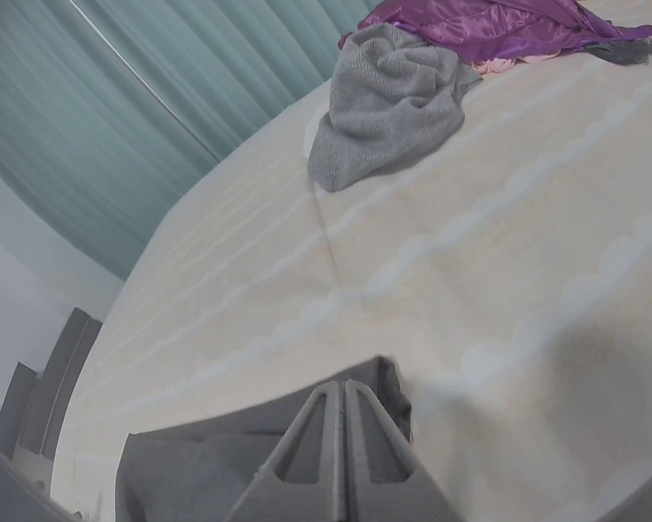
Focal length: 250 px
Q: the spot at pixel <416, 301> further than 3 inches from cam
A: Yes
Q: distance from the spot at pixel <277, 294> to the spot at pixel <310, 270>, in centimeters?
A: Around 3.7 centimeters.
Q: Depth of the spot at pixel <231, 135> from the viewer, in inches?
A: Close to 52.6 inches.
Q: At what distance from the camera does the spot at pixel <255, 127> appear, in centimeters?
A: I'd estimate 132.2 centimeters.
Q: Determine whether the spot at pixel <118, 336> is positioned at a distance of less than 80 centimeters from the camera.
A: Yes
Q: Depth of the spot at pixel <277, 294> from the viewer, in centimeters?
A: Close to 21.1 centimeters.
